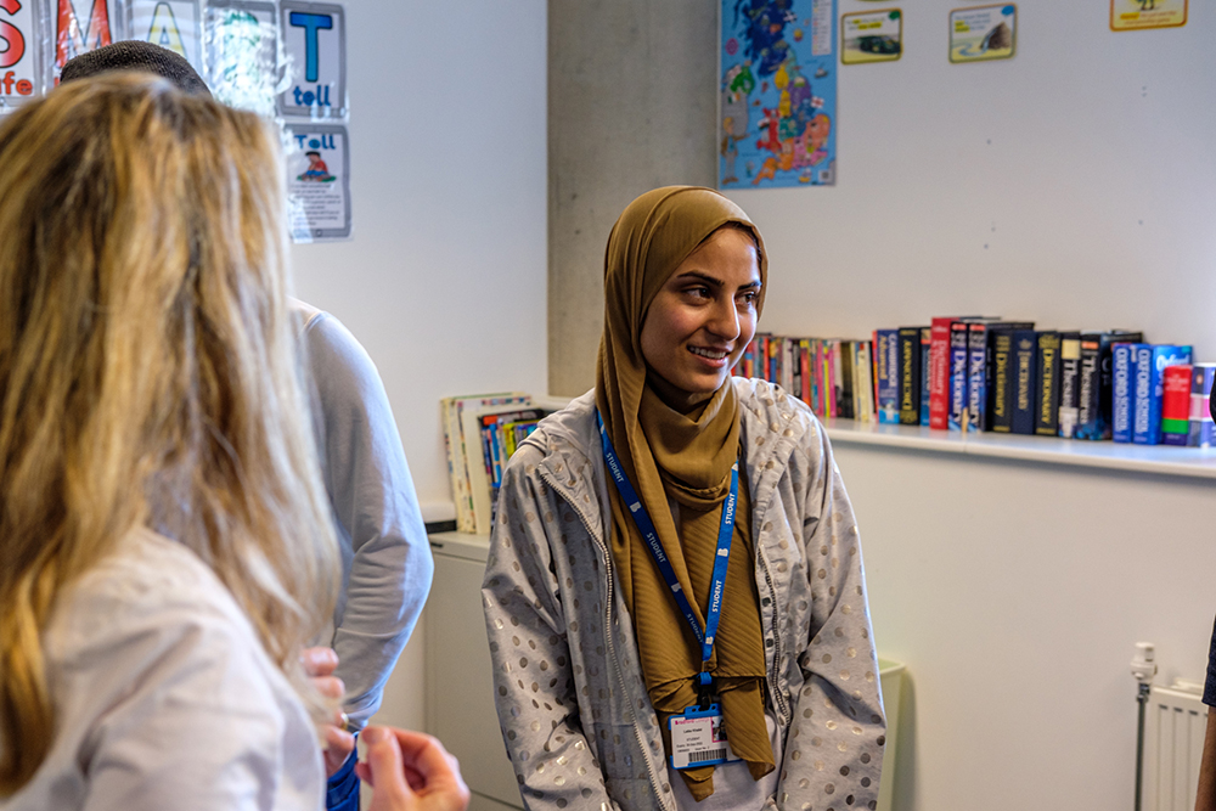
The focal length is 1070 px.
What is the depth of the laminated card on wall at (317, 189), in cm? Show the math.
Edge pixels: (315, 123), (321, 238)
Actual span: about 35.6 cm
Span in the image = sqrt((321 - 315)^2 + (238 - 123)^2) = 115 px
Depth = focal length * actual span / span in the image = 1070 * 35.6 / 115 = 331.2 cm
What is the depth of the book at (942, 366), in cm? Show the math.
Edge pixels: (944, 317), (934, 429)
Actual span: about 32.3 cm
Span in the image = sqrt((944 - 934)^2 + (429 - 317)^2) = 112 px
Depth = focal length * actual span / span in the image = 1070 * 32.3 / 112 = 308.6 cm
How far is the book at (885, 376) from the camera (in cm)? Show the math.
Edge pixels: (886, 329), (887, 423)
Actual span: about 28.2 cm
Span in the image = sqrt((887 - 886)^2 + (423 - 329)^2) = 94 px
Depth = focal length * actual span / span in the image = 1070 * 28.2 / 94 = 321.0 cm
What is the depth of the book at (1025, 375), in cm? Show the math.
Edge pixels: (1025, 329), (1022, 433)
Actual span: about 28.4 cm
Span in the image = sqrt((1025 - 1022)^2 + (433 - 329)^2) = 104 px
Depth = focal length * actual span / span in the image = 1070 * 28.4 / 104 = 292.2 cm
